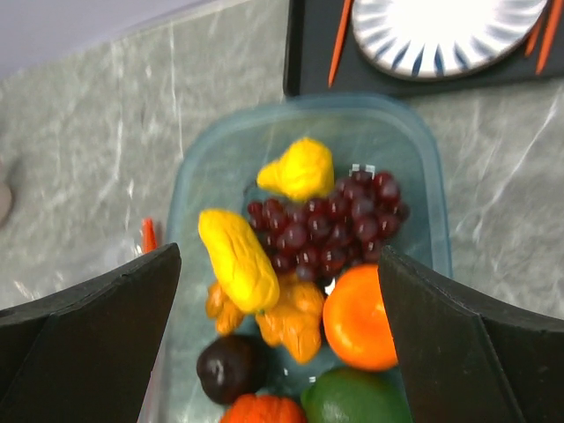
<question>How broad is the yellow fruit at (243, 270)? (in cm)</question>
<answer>4.8 cm</answer>
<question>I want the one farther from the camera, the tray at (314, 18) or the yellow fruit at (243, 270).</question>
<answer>the tray</answer>
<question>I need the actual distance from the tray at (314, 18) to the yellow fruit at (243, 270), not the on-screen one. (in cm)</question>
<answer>35.1 cm</answer>
